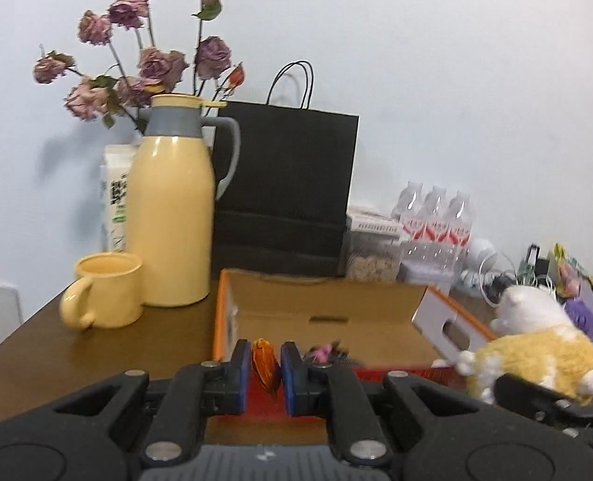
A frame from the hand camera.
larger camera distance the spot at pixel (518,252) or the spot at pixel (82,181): The spot at pixel (518,252)
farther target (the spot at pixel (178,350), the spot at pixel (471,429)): The spot at pixel (178,350)
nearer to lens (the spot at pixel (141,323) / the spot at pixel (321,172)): The spot at pixel (141,323)
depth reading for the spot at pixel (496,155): 0.74 m
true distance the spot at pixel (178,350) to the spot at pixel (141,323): 0.09 m
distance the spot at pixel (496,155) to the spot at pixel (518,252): 0.27 m
